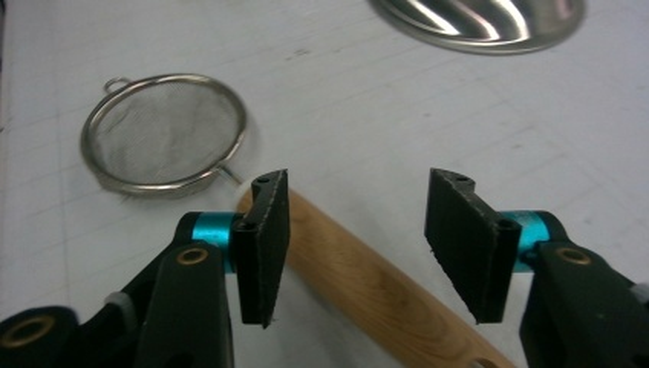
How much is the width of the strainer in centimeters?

7.9

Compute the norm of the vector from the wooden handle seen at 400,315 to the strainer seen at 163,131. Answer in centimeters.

14.0

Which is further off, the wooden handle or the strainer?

strainer

